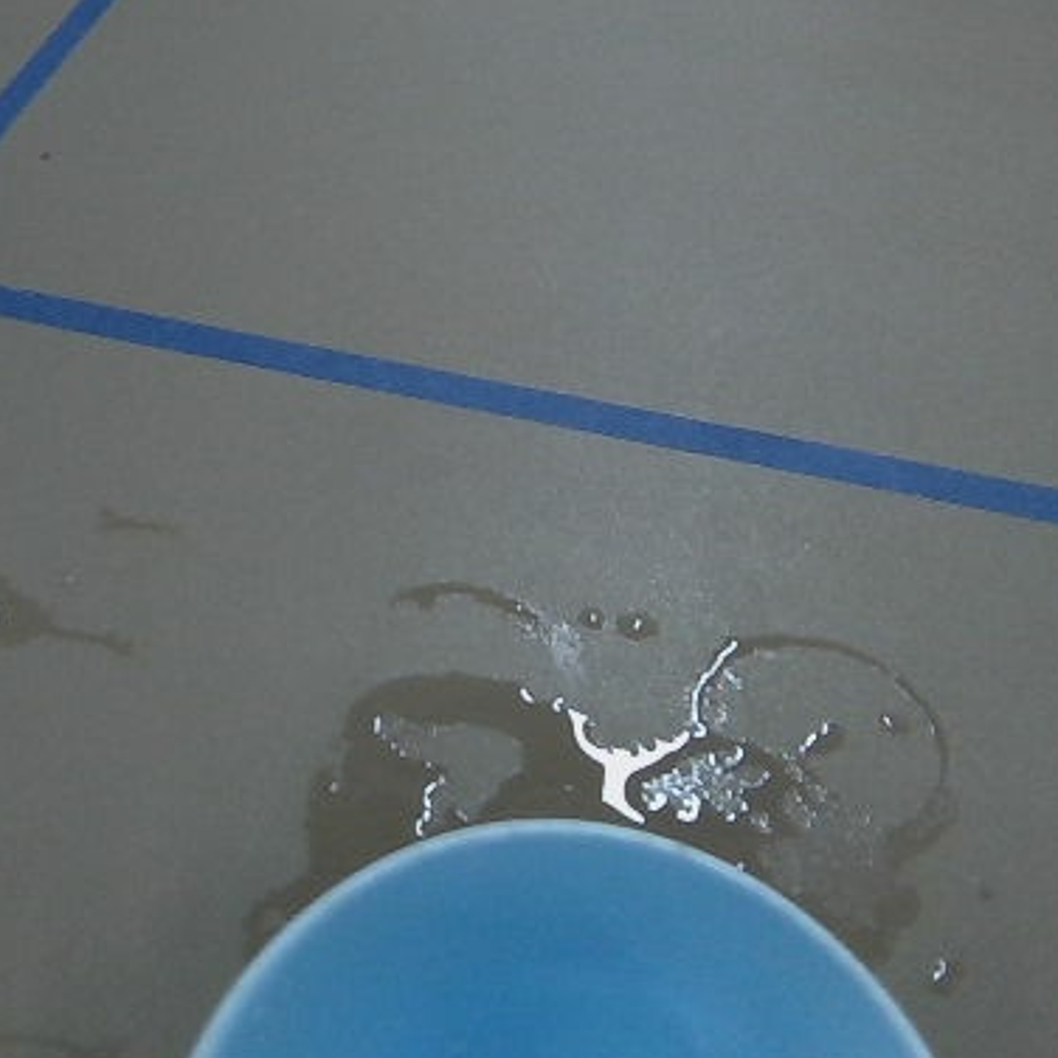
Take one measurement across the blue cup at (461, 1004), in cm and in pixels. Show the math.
True size ≈ 8.3 cm
Edge pixels: (223, 1004), (893, 1004)
Size in pixels = 893 − 223 = 670 px
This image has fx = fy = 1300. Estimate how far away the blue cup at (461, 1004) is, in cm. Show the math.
Distance from the camera = focal length × true size ÷ size in pixels = 1300 × 8.3 ÷ 670 = 16.1 cm
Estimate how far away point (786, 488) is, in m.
0.281
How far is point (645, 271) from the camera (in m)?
0.325
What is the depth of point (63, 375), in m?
0.296
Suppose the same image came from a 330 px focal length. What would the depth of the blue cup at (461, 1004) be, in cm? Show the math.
Distance from the camera = focal length × true size ÷ size in pixels = 330 × 8.3 ÷ 670 = 4.1 cm
